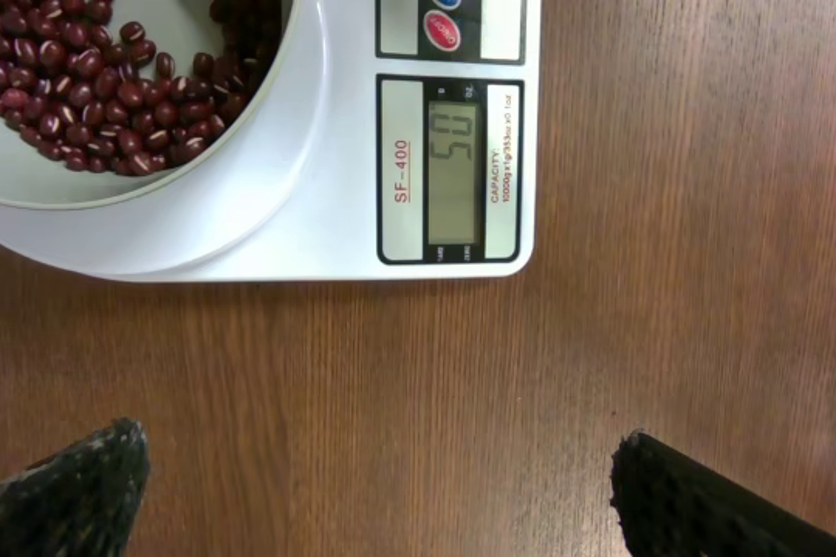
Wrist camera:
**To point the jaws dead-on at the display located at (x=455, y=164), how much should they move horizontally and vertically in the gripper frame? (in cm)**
2.5 centimetres right, 2.8 centimetres up

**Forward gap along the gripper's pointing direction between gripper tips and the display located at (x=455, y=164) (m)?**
around 0.118 metres

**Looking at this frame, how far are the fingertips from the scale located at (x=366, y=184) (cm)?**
around 11.2 centimetres

